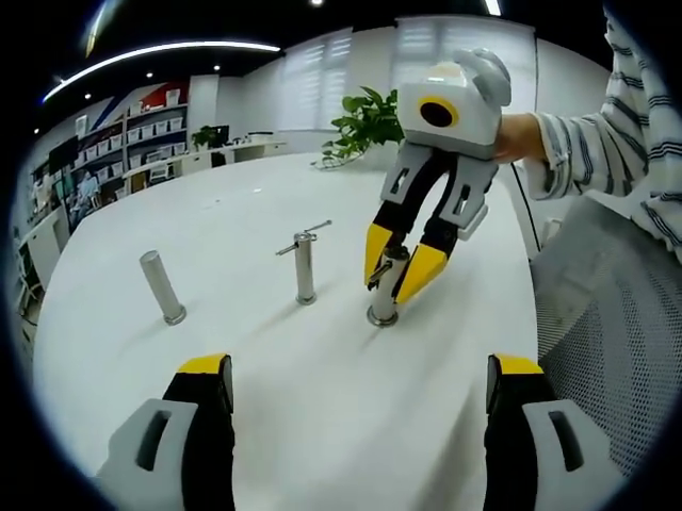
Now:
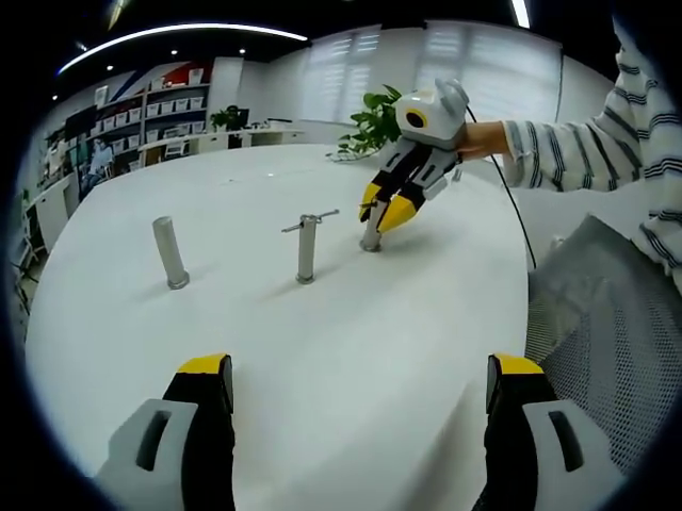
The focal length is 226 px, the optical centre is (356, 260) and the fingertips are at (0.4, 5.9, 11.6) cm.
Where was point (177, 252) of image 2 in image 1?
[169, 286]
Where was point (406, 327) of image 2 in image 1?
[413, 338]
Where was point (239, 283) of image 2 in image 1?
[237, 312]
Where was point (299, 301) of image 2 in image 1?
[301, 324]
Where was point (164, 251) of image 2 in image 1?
[156, 287]
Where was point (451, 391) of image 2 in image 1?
[457, 396]
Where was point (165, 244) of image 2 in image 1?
[156, 279]
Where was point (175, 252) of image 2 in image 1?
[167, 287]
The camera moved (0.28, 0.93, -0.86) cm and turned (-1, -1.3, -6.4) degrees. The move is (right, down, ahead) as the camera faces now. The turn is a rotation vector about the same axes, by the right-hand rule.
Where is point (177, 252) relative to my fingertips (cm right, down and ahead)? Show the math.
Same point in image 1: (169, 286)
Lens distortion: too large to triangulate
Depth ≈ 15.4 cm
Right of the camera ≈ -16.0 cm
Down from the camera ≈ -0.7 cm
From the fingertips = (right, down, depth) - fingertips = (-16.0, -0.7, 15.4) - (0.4, 5.9, 11.6) = (-16.4, -6.6, 3.8) cm
Between the fingers? no
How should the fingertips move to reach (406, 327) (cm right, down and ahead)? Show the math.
Same point in image 1: (413, 338)
Lens distortion: too large to triangulate
Depth ≈ 18.1 cm
Right of the camera ≈ 4.2 cm
Down from the camera ≈ 5.6 cm
From the fingertips = (right, down, depth) - fingertips = (4.2, 5.6, 18.1) - (0.4, 5.9, 11.6) = (3.8, -0.3, 6.5) cm
Between the fingers? no
